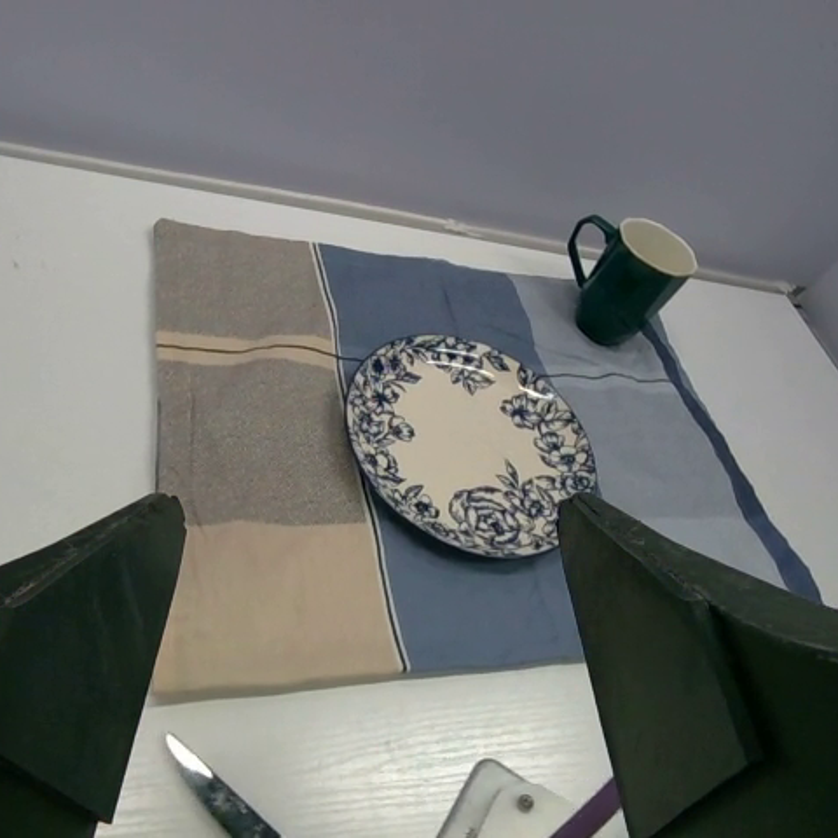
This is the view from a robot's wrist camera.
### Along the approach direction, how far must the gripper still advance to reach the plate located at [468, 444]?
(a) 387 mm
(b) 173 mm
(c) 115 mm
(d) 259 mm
d

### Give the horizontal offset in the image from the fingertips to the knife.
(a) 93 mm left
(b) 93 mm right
a

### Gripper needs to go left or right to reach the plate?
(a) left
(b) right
b

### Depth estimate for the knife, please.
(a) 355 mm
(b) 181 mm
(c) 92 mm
a

